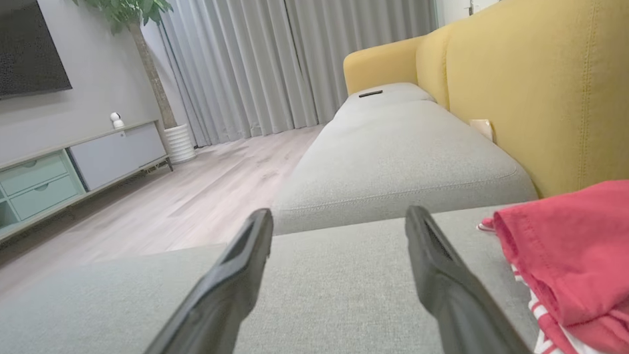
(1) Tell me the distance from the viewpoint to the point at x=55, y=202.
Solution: The point at x=55, y=202 sits about 2099 mm away.
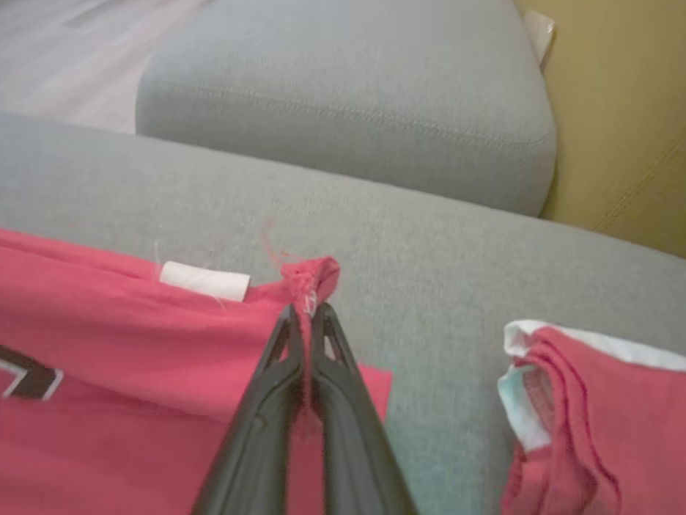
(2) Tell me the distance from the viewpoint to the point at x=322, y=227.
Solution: The point at x=322, y=227 sits about 244 mm away.
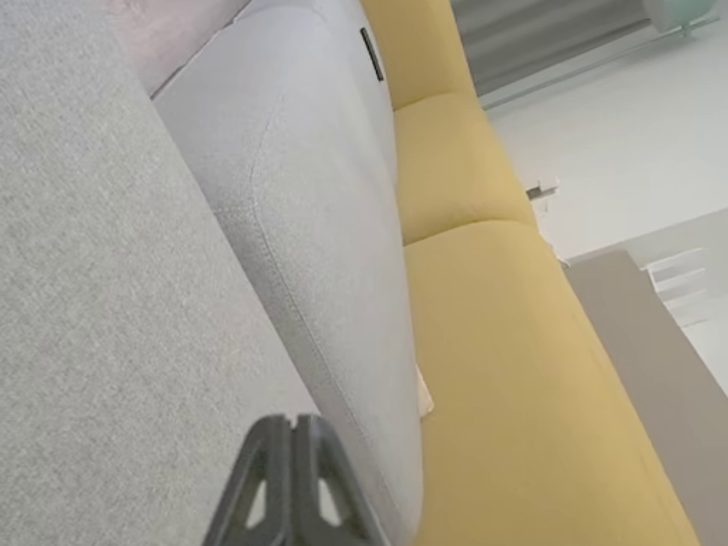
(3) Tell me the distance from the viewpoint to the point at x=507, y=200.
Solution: The point at x=507, y=200 sits about 1921 mm away.
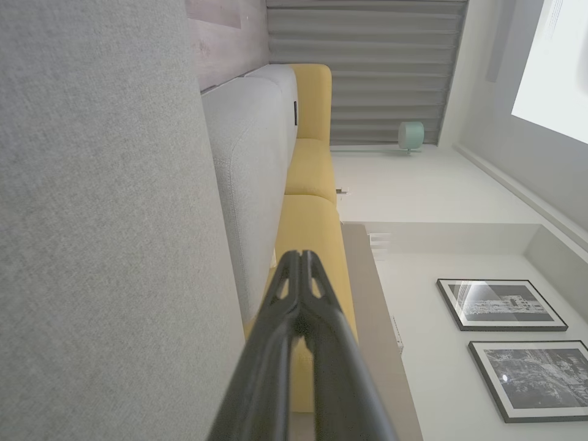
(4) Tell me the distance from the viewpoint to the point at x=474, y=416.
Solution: The point at x=474, y=416 sits about 1234 mm away.
